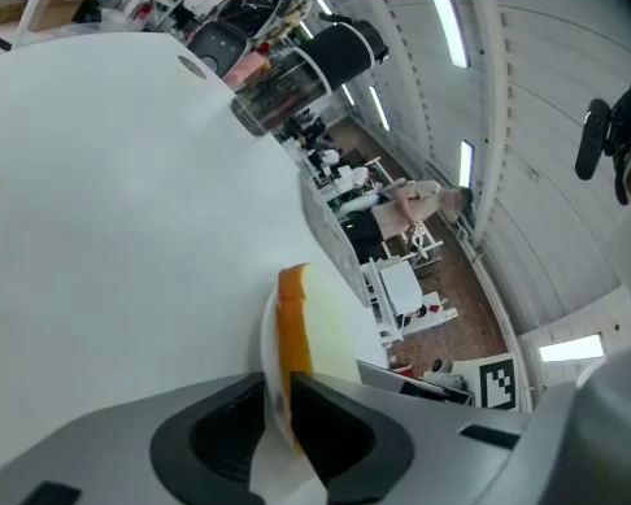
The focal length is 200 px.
Can you tell if the spot at pixel column 197, row 327 is closer to the camera than the spot at pixel column 242, row 344?
yes
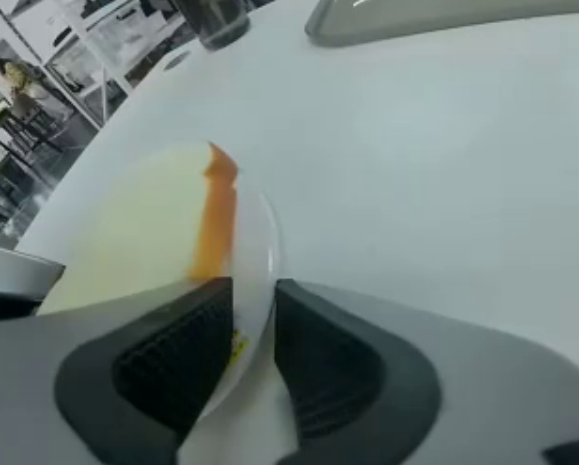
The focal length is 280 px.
Can you tell if the spot at pixel column 412, row 228 is closer to the camera than the spot at pixel column 359, row 181?
yes
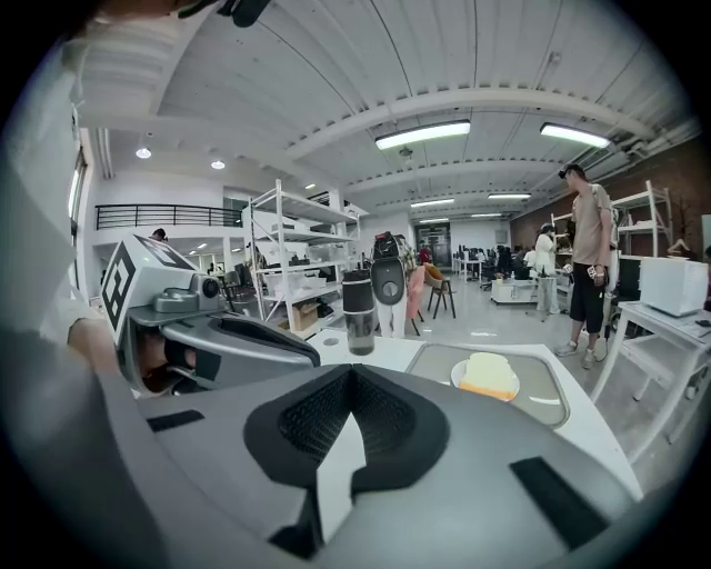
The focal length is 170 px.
Can you tell if the spot at pixel column 446, row 333 is closer to the camera than the spot at pixel column 441, row 359?
no
